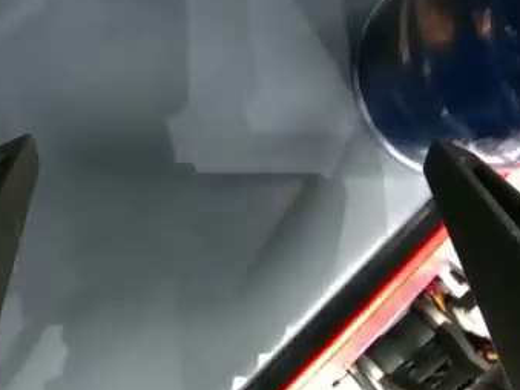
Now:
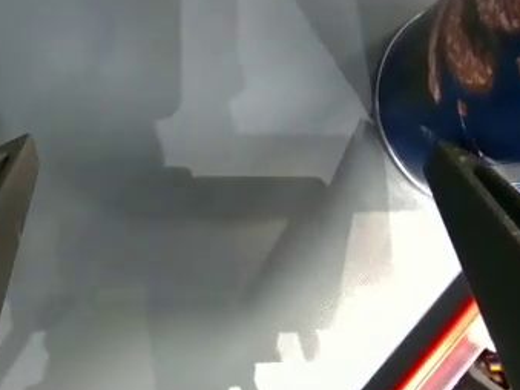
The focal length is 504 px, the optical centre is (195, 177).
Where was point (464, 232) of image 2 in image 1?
on the gripper
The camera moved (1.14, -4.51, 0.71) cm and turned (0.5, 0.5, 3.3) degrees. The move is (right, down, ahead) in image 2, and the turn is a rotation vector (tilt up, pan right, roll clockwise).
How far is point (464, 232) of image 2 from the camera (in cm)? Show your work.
Match in image 1: it moves with the camera, so can't triangulate
Depth by eye ~ 11.1 cm
